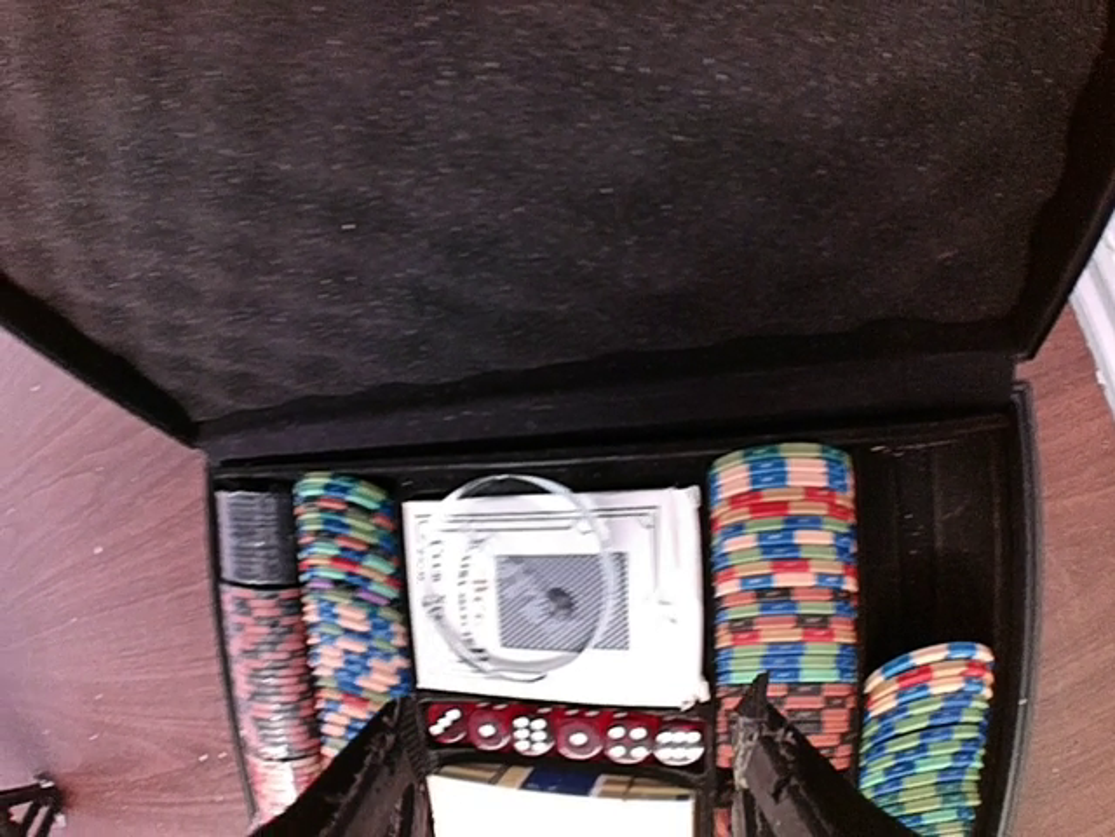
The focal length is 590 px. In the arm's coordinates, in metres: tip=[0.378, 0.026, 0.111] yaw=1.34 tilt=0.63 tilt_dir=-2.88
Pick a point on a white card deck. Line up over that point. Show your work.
White card deck: at (680, 611)
Going straight down, the gripper lands at: (656, 640)
Gap right in the image ~ 0.007 m
Gap up in the image ~ 0.008 m
Image right, in the arm's axes = (cos(yaw), sin(yaw)) = (cos(1.34), sin(1.34)) = (0.229, 0.973)
Image up, in the arm's axes = (-sin(yaw), cos(yaw)) = (-0.973, 0.229)
Move = gap right * image right + gap up * image up = 0.007 * (0.229, 0.973) + 0.008 * (-0.973, 0.229) = (-0.006, 0.009) m
Target = tip + move = (0.378, 0.026) + (-0.006, 0.009) = (0.372, 0.035) m
Distance to move = sqrt((-0.006)**2 + 0.009**2) = 0.011 m
Lined up before the move (within 0.02 m)? 0.011 < 0.02, so yes
